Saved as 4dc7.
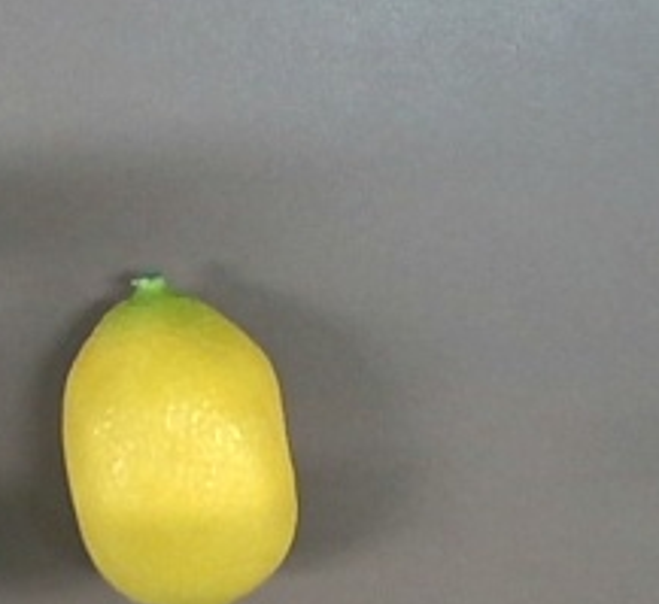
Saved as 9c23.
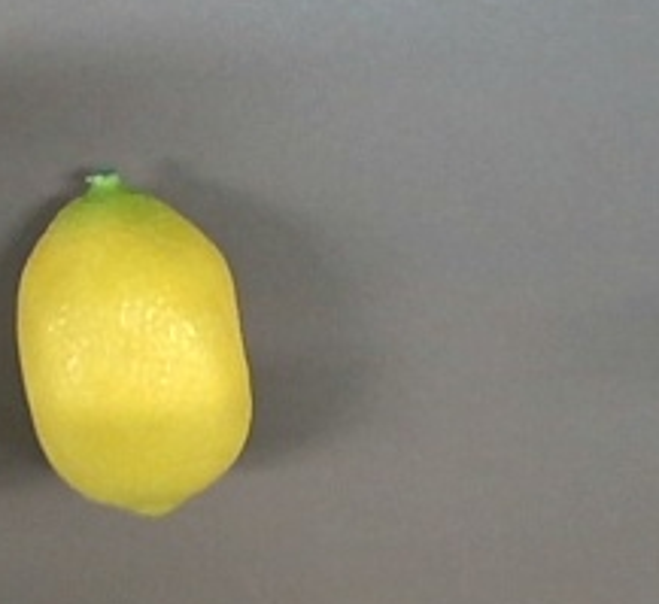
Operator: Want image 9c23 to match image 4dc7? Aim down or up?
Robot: Up
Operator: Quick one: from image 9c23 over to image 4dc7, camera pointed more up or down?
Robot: Up
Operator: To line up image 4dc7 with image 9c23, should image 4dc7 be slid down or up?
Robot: Up
